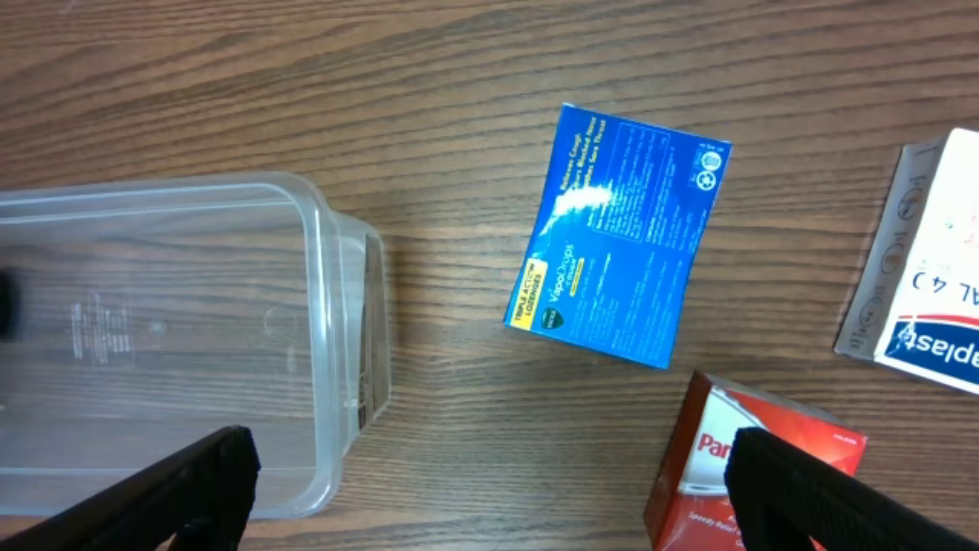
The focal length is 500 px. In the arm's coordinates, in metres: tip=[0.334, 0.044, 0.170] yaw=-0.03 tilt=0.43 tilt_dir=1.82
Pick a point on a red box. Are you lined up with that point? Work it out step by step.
Red box: pixel (692, 525)
Where the gripper would land: (527, 330)
Error right in the picture ≈ 0.080 m
Error up in the picture ≈ -0.086 m
Picture right, in the arm's axes = (cos(yaw), sin(yaw)) = (cos(-0.03), sin(-0.03)) = (1.000, -0.030)
Picture up, in the arm's axes = (-sin(yaw), cos(yaw)) = (0.030, 1.000)
Move = error right × picture right + error up × picture up = 0.080 × (1.000, -0.030) + (-0.086) × (0.030, 1.000) = (0.077, -0.088) m
New position = tip + move = (0.334, 0.044) + (0.077, -0.088) = (0.411, -0.044) m
Length of the move = √(0.077² + (-0.088)²) = 0.117 m
Lined up (within 0.02 m)? 0.117 ≥ 0.02, so no
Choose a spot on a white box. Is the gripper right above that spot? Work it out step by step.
White box: pixel (909, 329)
Where the gripper would land: (527, 330)
Error right in the picture ≈ 0.165 m
Error up in the picture ≈ 0.010 m
Picture right, in the arm's axes = (cos(yaw), sin(yaw)) = (cos(-0.03), sin(-0.03)) = (1.000, -0.030)
Picture up, in the arm's axes = (-sin(yaw), cos(yaw)) = (0.030, 1.000)
Move = error right × picture right + error up × picture up = 0.165 × (1.000, -0.030) + 0.010 × (0.030, 1.000) = (0.165, 0.005) m
New position = tip + move = (0.334, 0.044) + (0.165, 0.005) = (0.499, 0.049) m
Length of the move = √(0.165² + 0.005²) = 0.165 m
Lined up (within 0.02 m)? 0.165 ≥ 0.02, so no
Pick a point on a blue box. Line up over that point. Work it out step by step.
Blue box: pixel (634, 173)
Where the gripper would land: (527, 330)
Error right in the picture ≈ 0.051 m
Error up in the picture ≈ 0.080 m
Picture right, in the arm's axes = (cos(yaw), sin(yaw)) = (cos(-0.03), sin(-0.03)) = (1.000, -0.030)
Picture up, in the arm's axes = (-sin(yaw), cos(yaw)) = (0.030, 1.000)
Move = error right × picture right + error up × picture up = 0.051 × (1.000, -0.030) + 0.080 × (0.030, 1.000) = (0.053, 0.078) m
New position = tip + move = (0.334, 0.044) + (0.053, 0.078) = (0.387, 0.122) m
Length of the move = √(0.053² + 0.078²) = 0.094 m
Lined up before moving (within 0.02 m)? 0.094 ≥ 0.02, so no
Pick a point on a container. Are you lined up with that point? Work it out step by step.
Container: pixel (199, 323)
Where the gripper would land: (527, 330)
Error right in the picture ≈ -0.200 m
Error up in the picture ≈ -0.002 m
Picture right, in the arm's axes = (cos(yaw), sin(yaw)) = (cos(-0.03), sin(-0.03)) = (1.000, -0.030)
Picture up, in the arm's axes = (-sin(yaw), cos(yaw)) = (0.030, 1.000)
Move = error right × picture right + error up × picture up = -0.200 × (1.000, -0.030) + (-0.002) × (0.030, 1.000) = (-0.200, 0.004) m
New position = tip + move = (0.334, 0.044) + (-0.200, 0.004) = (0.134, 0.048) m
Length of the move = √((-0.200)² + 0.004²) = 0.200 m
Lined up (within 0.02 m)? 0.200 ≥ 0.02, so no
